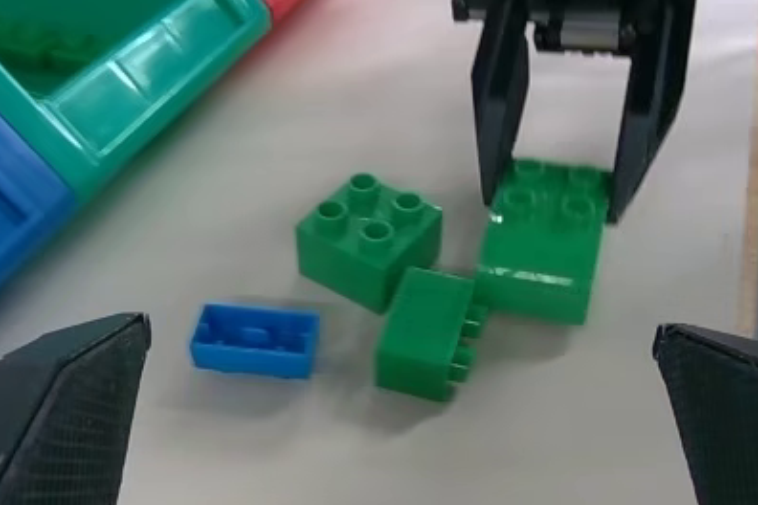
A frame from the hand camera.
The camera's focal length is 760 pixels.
Question: What's the biggest dimension of the small blue block at (238, 341) in cm?
Answer: 3.4

Question: Tell me the width of the small blue block at (238, 341) in the real world. Use cm.
Answer: 1.7

Question: Please determine how far apart the green block at (370, 232) and the small blue block at (238, 341) are. Use cm.
Answer: 5.0

Question: Find the depth of the green block at (370, 232). Use cm.
Answer: 22.1

